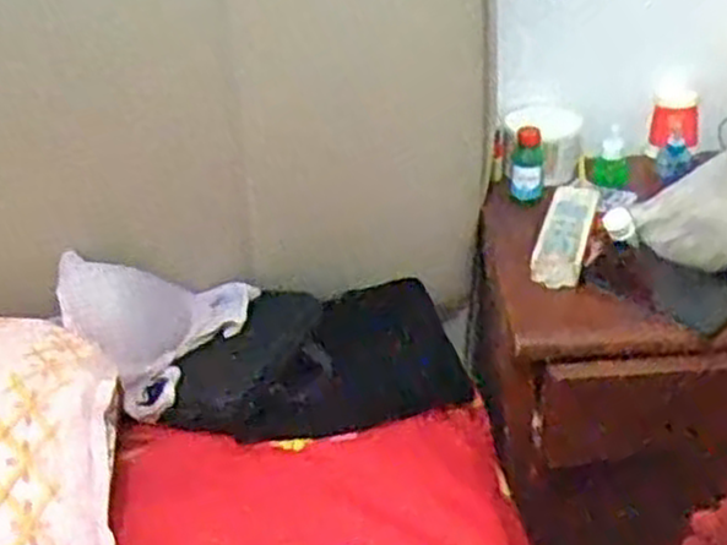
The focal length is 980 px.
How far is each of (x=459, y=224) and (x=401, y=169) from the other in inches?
7.58

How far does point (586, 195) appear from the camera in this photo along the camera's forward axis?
4.005 ft

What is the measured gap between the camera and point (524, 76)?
3.950ft

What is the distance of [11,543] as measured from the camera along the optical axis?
2.779ft

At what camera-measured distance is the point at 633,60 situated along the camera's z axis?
1.260m

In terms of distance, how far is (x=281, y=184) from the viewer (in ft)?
4.058

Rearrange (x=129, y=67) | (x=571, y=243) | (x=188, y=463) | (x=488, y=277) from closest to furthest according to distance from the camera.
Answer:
(x=129, y=67)
(x=188, y=463)
(x=571, y=243)
(x=488, y=277)

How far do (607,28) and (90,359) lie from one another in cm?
75.2

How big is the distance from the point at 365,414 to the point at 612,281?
1.074ft

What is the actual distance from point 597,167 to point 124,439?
2.232 feet

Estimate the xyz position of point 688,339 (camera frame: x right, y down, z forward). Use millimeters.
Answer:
(335, 70, 1012)

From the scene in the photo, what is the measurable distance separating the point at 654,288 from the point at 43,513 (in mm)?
665

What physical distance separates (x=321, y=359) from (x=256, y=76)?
1.087 feet

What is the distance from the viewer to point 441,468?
1.053 meters

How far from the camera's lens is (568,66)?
1.228 meters

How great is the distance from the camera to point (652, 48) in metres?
1.268

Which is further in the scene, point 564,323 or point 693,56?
point 693,56

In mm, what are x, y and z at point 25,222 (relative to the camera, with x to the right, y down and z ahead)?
(-384, -57, 1104)

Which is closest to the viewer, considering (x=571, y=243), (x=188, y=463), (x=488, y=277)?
(x=188, y=463)

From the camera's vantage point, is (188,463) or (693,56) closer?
(188,463)

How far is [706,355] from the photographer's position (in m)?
0.999

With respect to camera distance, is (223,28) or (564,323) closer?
(223,28)

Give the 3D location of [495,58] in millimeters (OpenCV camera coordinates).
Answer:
(158, -256, 1170)
